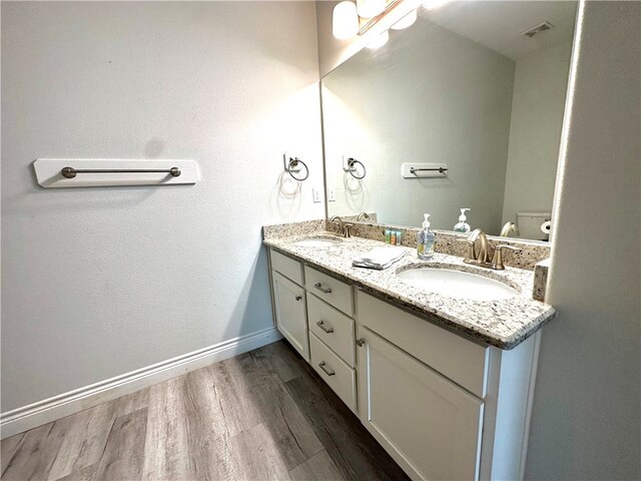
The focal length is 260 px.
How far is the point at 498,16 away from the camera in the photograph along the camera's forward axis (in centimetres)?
96

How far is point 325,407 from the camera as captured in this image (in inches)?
51.3

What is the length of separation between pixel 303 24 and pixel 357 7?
451 mm

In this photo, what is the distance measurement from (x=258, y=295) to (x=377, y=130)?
1296 millimetres

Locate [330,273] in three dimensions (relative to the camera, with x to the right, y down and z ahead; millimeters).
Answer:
(39, 134, 1086)

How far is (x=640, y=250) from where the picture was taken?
53cm

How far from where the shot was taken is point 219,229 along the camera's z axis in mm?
1586

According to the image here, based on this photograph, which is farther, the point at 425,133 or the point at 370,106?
the point at 370,106

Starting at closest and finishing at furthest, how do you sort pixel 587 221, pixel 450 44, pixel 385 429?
pixel 587 221 → pixel 385 429 → pixel 450 44

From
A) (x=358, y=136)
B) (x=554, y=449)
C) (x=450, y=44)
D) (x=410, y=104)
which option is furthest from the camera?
(x=358, y=136)

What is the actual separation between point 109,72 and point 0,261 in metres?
0.96

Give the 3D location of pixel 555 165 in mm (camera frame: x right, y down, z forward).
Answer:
(754, -239, 848)

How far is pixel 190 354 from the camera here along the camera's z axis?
1.62 metres

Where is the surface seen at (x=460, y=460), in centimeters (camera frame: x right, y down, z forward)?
(37, 58, 70)

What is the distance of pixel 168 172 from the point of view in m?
1.38

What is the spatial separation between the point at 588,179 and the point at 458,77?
826 millimetres

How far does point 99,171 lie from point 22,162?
10.2 inches

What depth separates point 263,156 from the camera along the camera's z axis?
165cm

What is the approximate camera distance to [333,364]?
121cm

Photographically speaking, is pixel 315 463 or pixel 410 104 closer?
pixel 315 463

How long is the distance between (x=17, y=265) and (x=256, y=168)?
3.90 feet

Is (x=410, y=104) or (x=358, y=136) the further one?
(x=358, y=136)

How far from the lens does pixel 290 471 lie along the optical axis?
101 centimetres
